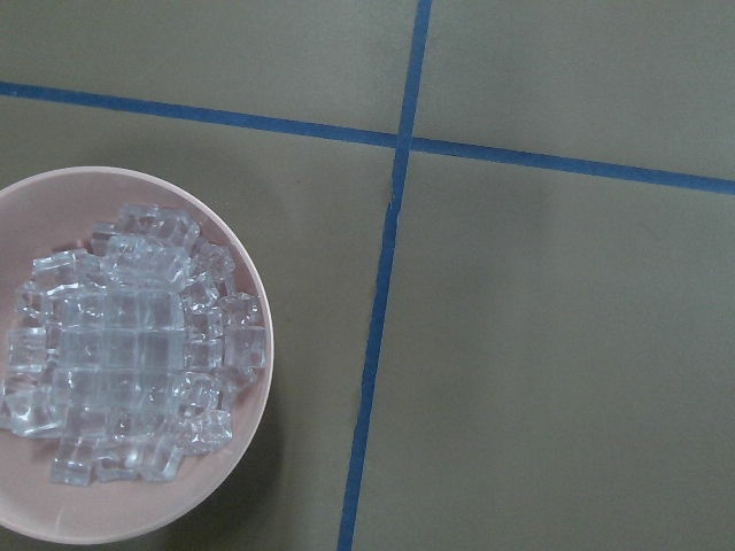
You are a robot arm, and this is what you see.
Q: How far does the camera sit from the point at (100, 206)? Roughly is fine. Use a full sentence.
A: The point at (100, 206) is at a depth of 33 cm.
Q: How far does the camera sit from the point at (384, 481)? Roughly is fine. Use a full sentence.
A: The point at (384, 481) is at a depth of 37 cm.
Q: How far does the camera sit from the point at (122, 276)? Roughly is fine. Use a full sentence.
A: The point at (122, 276) is at a depth of 33 cm.
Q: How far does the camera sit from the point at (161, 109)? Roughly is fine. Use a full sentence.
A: The point at (161, 109) is at a depth of 39 cm.
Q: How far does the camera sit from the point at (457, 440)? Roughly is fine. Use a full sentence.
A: The point at (457, 440) is at a depth of 38 cm.
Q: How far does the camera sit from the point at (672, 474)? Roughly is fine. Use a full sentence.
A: The point at (672, 474) is at a depth of 37 cm.
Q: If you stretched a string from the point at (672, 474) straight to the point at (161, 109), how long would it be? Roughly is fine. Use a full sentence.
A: From the point at (672, 474) to the point at (161, 109) it is 45 cm.
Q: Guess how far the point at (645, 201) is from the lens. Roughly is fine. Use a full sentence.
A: The point at (645, 201) lies at roughly 38 cm from the camera.
